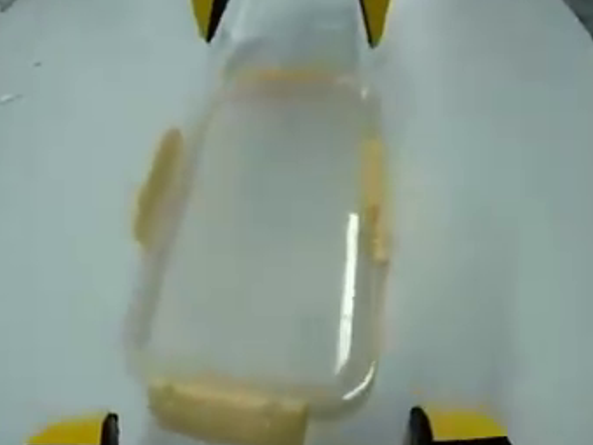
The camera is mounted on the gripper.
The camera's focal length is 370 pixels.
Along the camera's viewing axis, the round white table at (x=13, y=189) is 22.7 cm out.
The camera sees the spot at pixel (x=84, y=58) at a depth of 30.9 cm.
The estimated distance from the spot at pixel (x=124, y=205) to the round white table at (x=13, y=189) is 12.8 cm.
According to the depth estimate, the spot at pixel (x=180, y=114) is 22.5 cm from the camera.
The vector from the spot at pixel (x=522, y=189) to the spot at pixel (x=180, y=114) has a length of 20.6 cm.
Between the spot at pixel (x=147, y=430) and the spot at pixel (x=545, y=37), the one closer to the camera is the spot at pixel (x=147, y=430).
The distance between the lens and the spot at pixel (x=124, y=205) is 19.4 cm.
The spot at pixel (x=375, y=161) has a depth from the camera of 18.2 cm.
